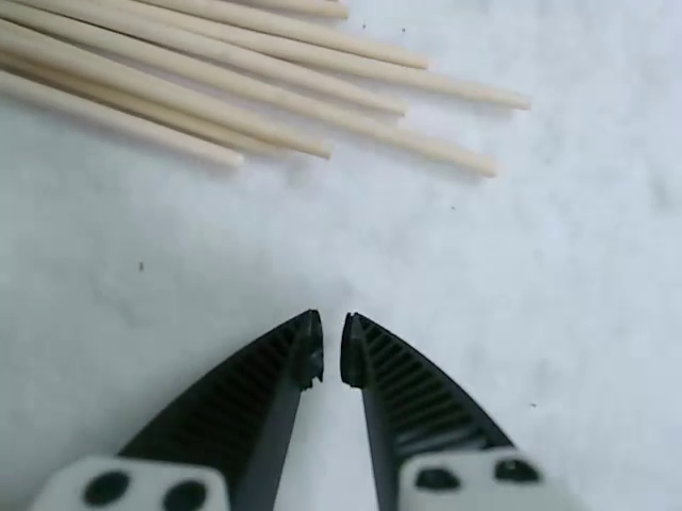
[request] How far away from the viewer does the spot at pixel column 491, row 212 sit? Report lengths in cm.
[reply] roughly 15.8 centimeters
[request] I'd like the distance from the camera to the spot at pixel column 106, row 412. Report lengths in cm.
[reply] roughly 13.4 centimeters
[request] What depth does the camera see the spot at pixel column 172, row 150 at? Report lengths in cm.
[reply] roughly 14.5 centimeters
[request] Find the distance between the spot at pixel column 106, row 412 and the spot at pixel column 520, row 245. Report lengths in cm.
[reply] roughly 13.5 centimeters
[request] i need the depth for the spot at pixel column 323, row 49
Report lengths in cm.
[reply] roughly 15.3 centimeters
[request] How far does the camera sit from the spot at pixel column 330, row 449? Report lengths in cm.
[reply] roughly 14.1 centimeters
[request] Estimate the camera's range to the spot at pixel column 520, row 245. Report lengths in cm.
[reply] roughly 15.8 centimeters
